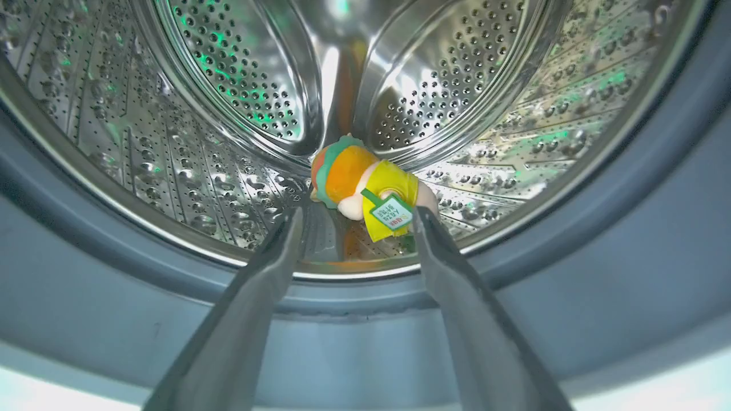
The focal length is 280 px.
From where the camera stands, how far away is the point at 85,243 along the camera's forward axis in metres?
0.149

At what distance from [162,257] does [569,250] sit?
0.761ft

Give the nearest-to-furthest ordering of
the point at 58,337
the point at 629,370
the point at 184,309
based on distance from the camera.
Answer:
the point at 629,370 < the point at 58,337 < the point at 184,309

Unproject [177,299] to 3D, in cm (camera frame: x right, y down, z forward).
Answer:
(-11.2, 6.0, 16.6)

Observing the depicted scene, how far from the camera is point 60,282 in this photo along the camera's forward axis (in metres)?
0.129

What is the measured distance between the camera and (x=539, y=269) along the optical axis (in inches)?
5.23

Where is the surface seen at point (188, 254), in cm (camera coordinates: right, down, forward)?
(-11.8, 3.8, 18.8)

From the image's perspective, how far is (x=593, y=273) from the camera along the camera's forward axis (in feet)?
0.371

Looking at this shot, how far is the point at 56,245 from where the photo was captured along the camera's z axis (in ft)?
0.447

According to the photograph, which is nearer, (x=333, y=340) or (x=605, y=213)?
(x=605, y=213)

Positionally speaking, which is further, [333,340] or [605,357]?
[333,340]

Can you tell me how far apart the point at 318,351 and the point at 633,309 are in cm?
14.7

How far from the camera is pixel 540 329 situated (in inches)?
4.67

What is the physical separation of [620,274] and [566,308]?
0.080 ft

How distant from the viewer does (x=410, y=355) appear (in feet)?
0.473

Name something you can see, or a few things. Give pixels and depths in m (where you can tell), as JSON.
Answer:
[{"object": "steel drum", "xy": [227, 85]}, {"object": "grey gasket", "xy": [627, 229], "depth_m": 0.108}, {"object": "plush toy", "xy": [365, 183], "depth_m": 0.306}]

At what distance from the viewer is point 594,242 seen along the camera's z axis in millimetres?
117
